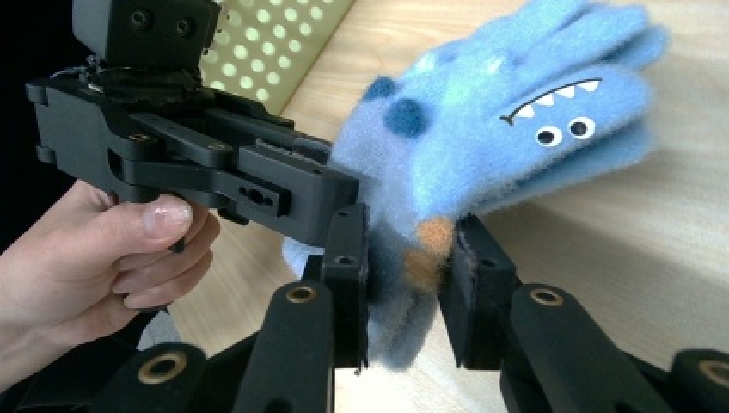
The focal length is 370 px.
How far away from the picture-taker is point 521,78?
0.085m

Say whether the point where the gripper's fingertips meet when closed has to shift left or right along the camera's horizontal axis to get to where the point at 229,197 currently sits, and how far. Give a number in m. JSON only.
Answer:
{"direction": "left", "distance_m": 0.052}

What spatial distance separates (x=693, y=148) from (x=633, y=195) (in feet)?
0.072

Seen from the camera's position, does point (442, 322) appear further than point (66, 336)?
No

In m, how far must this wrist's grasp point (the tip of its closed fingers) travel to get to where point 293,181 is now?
0.034

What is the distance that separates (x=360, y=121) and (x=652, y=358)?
0.110m

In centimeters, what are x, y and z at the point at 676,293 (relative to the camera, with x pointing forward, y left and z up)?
(11.0, -9.3, -2.6)

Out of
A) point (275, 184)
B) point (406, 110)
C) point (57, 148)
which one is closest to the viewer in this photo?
point (406, 110)

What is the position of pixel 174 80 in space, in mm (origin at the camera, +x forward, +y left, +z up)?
(170, 86, 58)

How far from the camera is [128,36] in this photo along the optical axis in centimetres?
15.1

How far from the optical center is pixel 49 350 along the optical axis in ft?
0.604

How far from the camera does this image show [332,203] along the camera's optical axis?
4.35 inches

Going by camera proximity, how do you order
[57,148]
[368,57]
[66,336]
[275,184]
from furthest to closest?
1. [368,57]
2. [66,336]
3. [57,148]
4. [275,184]

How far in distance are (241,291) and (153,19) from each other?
0.160m

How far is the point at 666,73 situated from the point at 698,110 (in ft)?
0.063

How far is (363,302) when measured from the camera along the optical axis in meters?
0.072

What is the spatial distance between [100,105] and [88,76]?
3.4 centimetres

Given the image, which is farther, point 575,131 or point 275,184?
point 275,184

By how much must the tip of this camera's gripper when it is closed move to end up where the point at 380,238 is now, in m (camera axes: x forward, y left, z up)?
(-0.020, 0.005, 0.001)

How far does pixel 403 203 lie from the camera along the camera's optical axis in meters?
0.090

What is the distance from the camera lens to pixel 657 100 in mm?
132

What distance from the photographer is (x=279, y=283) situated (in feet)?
0.731

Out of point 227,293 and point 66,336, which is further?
point 227,293

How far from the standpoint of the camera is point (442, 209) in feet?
0.273

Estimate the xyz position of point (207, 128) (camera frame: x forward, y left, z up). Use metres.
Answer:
(0.163, 0.068, 0.035)

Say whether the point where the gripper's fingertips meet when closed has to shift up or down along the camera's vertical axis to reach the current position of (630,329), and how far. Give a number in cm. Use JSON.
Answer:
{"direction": "down", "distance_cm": 2.9}

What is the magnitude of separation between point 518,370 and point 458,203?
0.035 m
